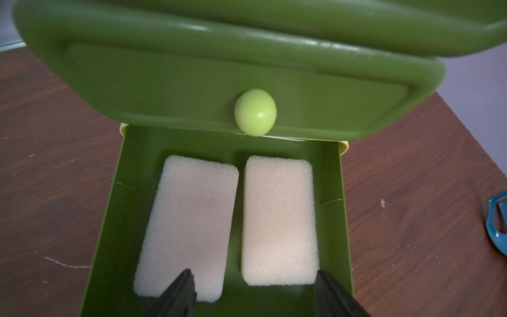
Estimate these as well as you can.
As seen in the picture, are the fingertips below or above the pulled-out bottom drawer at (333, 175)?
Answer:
Below
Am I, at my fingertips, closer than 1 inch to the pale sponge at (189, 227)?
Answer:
Nope
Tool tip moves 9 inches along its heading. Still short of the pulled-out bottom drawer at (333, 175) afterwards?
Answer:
Nope
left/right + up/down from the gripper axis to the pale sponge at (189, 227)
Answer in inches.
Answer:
Left 2.1 inches; down 0.8 inches
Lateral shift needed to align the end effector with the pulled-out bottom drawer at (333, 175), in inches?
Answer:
Right 3.2 inches
